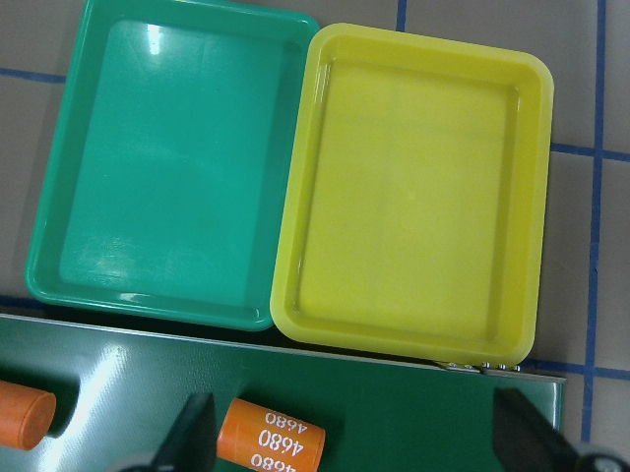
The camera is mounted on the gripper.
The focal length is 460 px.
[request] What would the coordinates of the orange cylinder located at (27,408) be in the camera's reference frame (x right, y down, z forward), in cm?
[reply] (-22.7, 13.6, 35.7)
